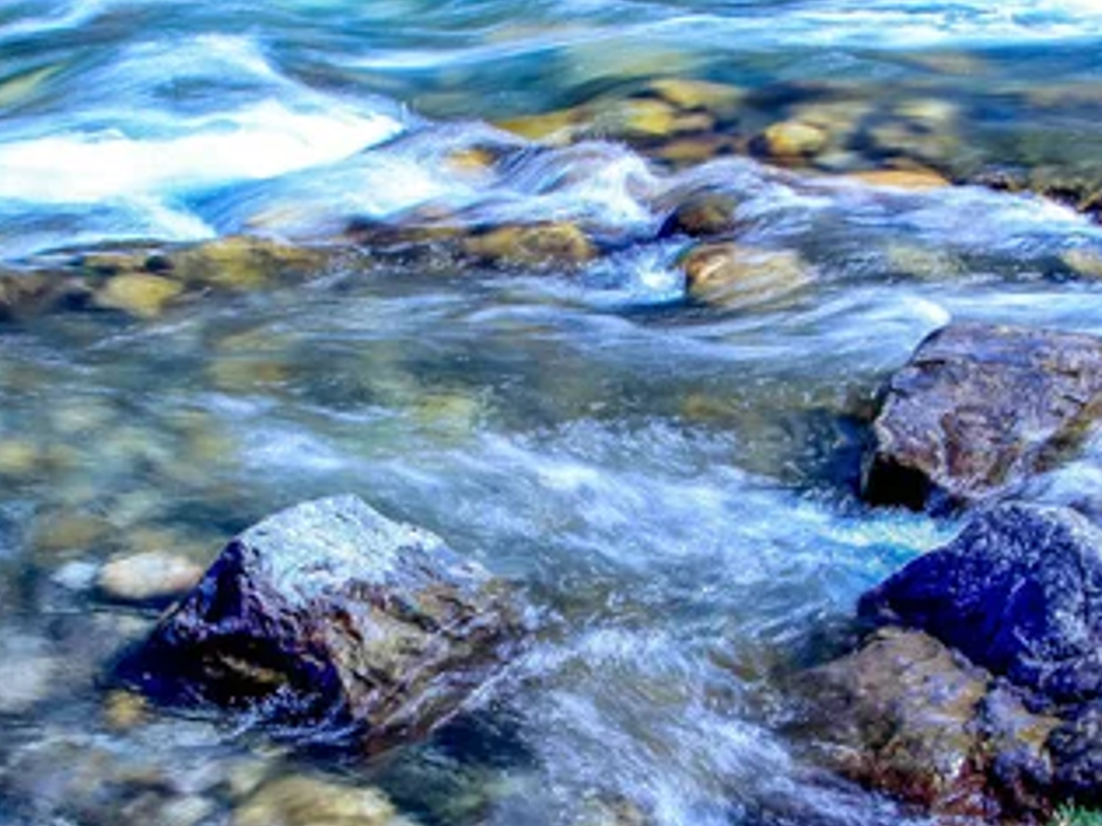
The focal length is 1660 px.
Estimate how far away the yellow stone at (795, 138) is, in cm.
863.3
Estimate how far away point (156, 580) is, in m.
4.668
